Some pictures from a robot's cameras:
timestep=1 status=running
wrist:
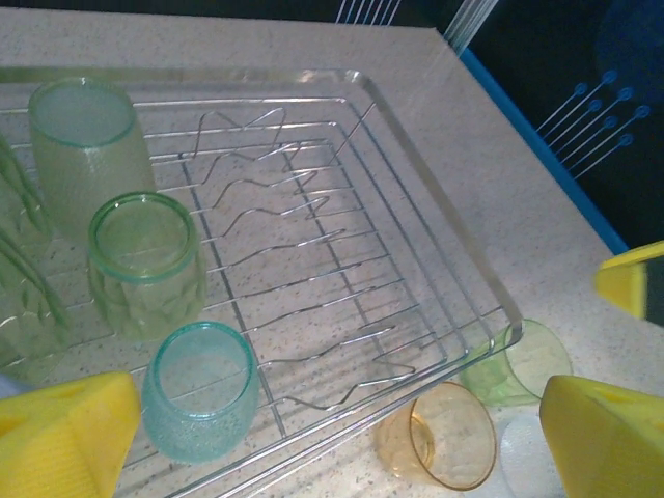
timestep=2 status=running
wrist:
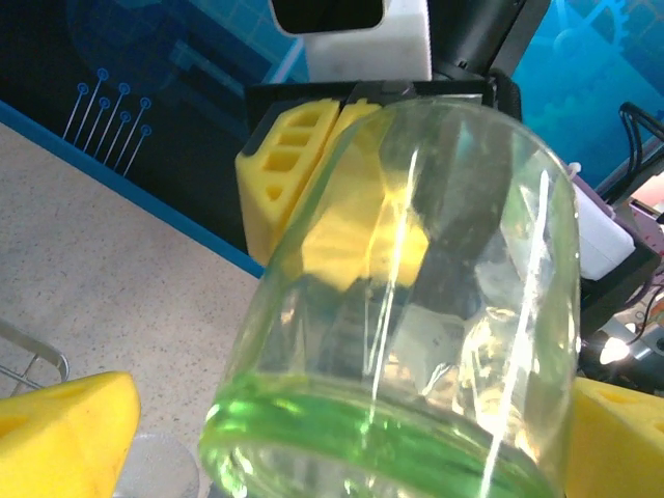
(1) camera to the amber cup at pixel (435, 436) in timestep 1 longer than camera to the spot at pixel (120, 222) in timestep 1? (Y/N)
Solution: Y
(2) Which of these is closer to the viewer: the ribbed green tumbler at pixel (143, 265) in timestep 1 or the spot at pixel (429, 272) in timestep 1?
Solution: The ribbed green tumbler at pixel (143, 265) in timestep 1 is closer.
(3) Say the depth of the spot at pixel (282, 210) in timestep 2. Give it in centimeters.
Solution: Approximately 10.3 centimeters.
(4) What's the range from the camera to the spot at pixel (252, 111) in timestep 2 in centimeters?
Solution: Around 16.8 centimeters.
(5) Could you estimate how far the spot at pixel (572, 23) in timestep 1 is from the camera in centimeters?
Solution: Approximately 63.8 centimeters.
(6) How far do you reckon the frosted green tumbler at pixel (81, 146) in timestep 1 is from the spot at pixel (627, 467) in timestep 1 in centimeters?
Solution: Somewhere around 27.5 centimeters.
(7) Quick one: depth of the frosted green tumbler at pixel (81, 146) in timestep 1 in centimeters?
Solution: Its depth is about 23.4 centimeters.
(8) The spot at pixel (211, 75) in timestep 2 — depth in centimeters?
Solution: That's 61.1 centimeters.
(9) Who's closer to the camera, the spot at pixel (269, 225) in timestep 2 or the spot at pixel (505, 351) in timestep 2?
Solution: The spot at pixel (505, 351) in timestep 2, by the look of it.
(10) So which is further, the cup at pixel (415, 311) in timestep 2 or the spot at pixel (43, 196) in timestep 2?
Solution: The spot at pixel (43, 196) in timestep 2 lies farther out.
